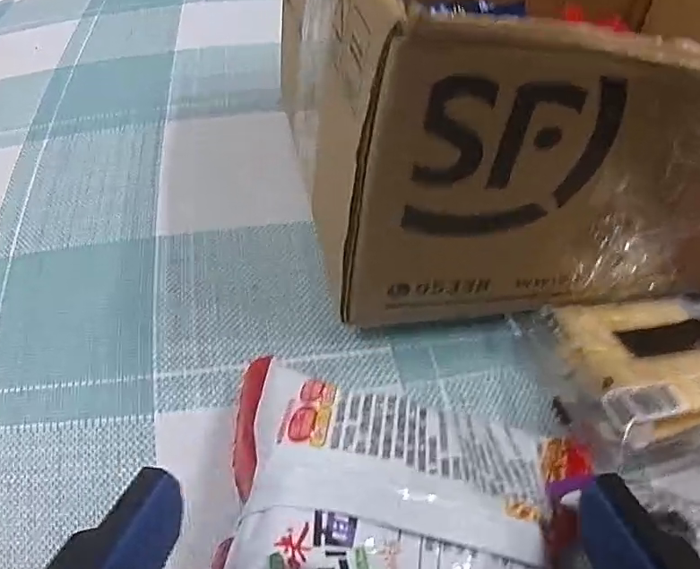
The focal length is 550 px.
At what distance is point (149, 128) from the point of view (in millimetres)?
296

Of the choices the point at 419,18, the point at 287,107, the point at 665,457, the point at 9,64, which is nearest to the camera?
the point at 419,18

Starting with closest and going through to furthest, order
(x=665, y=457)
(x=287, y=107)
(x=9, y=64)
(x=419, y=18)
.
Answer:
(x=419, y=18)
(x=665, y=457)
(x=287, y=107)
(x=9, y=64)

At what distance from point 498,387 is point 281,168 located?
0.153 metres

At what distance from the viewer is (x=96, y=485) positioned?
162 mm

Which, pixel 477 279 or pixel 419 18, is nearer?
pixel 419 18

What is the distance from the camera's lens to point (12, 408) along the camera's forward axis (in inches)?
6.94

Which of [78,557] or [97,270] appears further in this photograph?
[97,270]

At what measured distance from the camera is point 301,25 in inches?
8.84

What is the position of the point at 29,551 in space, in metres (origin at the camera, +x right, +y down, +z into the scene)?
(-0.108, 0.085, 0.144)

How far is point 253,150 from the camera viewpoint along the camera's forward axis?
286 millimetres

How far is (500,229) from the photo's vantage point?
0.176m

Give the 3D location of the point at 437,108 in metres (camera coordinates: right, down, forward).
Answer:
(0.023, -0.046, 0.138)

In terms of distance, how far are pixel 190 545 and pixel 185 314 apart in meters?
0.091

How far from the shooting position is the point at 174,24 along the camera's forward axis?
0.391m

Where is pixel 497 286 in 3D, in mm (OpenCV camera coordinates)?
(55, 0, 200)

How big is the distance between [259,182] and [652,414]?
203mm

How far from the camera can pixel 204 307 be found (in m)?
0.214

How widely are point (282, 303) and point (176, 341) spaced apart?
0.148ft

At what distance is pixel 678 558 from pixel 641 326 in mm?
150

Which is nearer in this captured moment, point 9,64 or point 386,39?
point 386,39

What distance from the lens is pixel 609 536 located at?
8.7cm

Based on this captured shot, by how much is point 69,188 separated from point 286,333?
0.148 m
